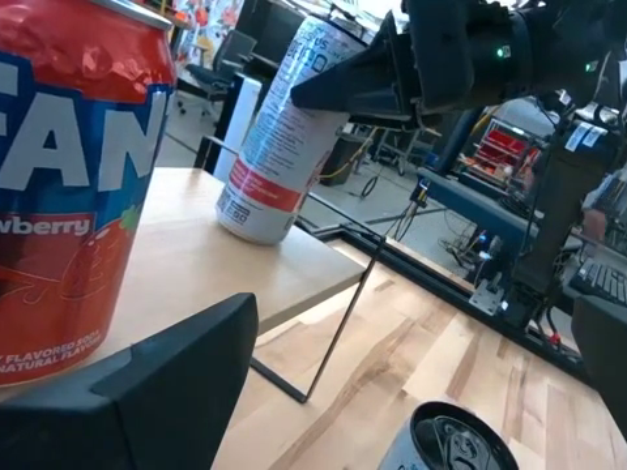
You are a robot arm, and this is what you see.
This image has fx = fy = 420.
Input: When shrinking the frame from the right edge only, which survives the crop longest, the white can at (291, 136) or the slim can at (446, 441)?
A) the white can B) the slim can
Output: A) the white can
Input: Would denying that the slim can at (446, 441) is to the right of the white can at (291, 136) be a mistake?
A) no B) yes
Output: B) yes
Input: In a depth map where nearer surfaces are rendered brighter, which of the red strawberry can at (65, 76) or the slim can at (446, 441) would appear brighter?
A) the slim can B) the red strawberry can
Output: B) the red strawberry can
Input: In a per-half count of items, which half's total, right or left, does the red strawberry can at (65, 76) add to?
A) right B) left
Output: B) left
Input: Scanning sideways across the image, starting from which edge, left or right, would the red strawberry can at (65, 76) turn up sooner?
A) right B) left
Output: B) left
